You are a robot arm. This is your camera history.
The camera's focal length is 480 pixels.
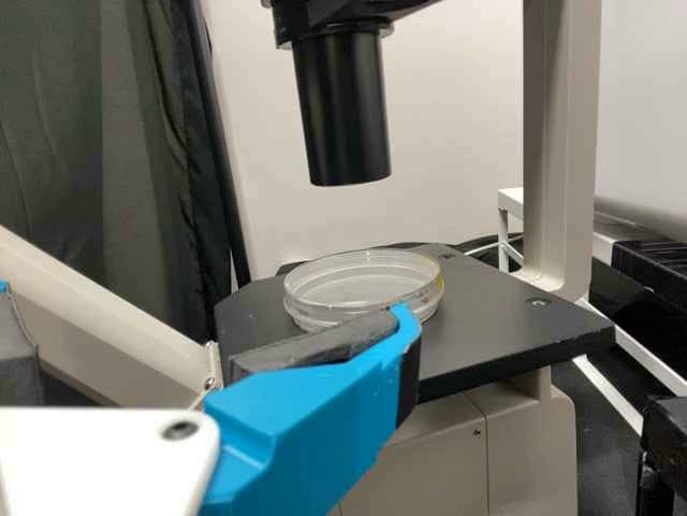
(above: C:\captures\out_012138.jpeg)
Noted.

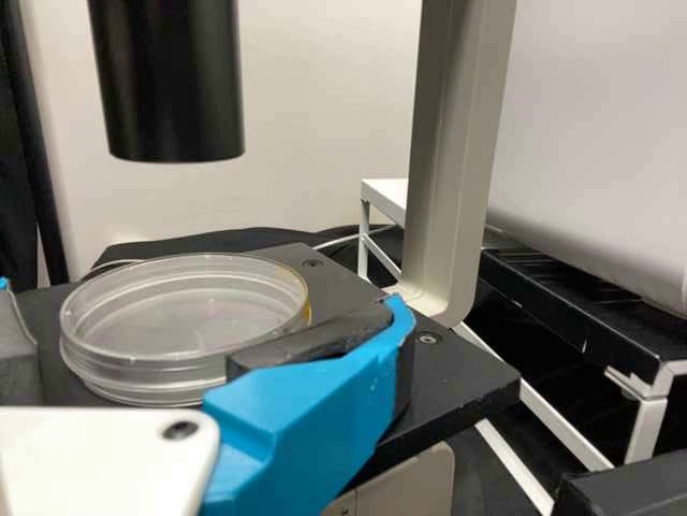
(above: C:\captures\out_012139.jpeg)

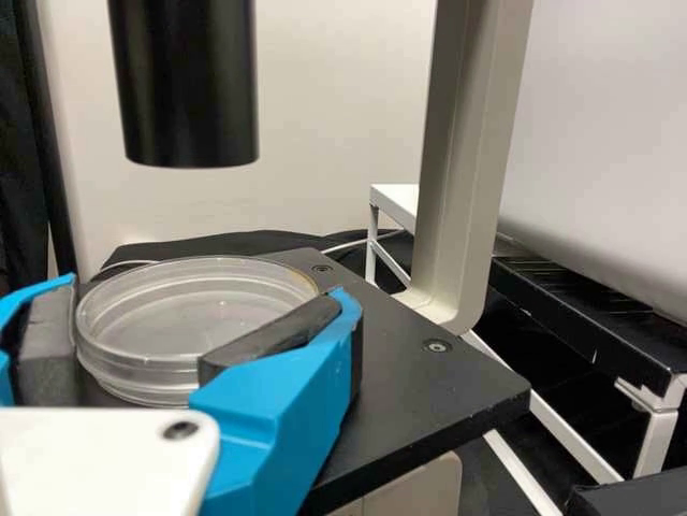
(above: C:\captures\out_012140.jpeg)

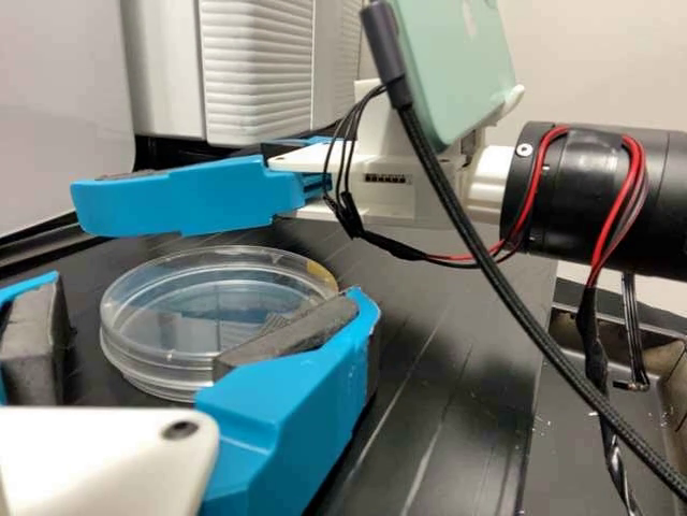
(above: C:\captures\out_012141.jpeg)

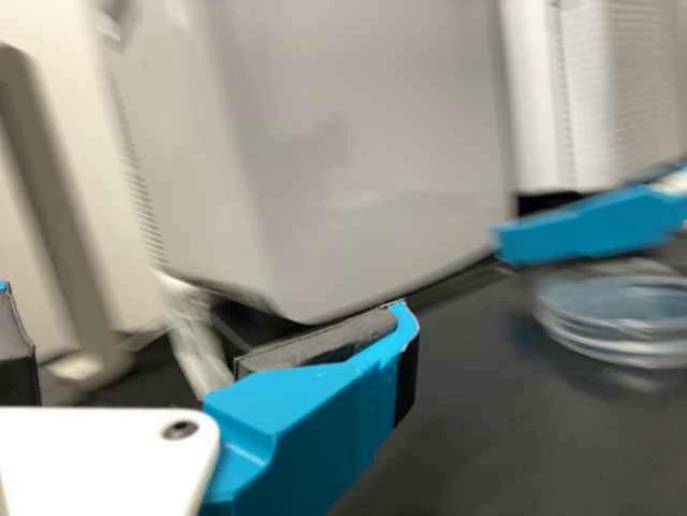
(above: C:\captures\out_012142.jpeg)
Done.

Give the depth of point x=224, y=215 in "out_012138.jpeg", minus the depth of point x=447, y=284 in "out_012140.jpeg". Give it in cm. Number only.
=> 65.3
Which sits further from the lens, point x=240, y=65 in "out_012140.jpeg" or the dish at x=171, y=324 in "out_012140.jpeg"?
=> dish at x=171, y=324 in "out_012140.jpeg"
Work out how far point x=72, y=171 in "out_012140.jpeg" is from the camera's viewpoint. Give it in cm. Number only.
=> 76.8
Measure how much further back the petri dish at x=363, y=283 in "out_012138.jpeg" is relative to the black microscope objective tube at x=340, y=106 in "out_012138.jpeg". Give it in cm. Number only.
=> 4.7
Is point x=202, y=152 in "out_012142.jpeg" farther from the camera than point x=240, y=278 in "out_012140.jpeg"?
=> Yes.
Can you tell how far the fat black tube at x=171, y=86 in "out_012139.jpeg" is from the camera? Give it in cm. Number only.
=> 14.0
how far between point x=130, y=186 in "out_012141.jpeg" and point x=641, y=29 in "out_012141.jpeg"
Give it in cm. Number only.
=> 60.2
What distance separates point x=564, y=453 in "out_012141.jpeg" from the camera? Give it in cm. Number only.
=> 36.4
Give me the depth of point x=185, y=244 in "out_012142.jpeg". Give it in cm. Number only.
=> 42.8
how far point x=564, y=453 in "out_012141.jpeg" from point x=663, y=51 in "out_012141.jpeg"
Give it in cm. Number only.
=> 47.3
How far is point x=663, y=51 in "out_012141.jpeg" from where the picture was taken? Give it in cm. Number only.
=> 55.4
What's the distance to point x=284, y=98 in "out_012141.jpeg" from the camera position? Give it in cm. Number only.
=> 41.8
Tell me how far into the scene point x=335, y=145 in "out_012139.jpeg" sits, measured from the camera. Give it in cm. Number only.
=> 88.4
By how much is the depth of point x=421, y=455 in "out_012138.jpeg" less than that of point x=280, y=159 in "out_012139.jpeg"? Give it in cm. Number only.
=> 60.3
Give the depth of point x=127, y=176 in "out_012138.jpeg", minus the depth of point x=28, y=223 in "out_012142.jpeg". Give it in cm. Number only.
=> 44.8
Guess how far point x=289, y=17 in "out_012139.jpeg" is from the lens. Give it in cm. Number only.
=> 78.7
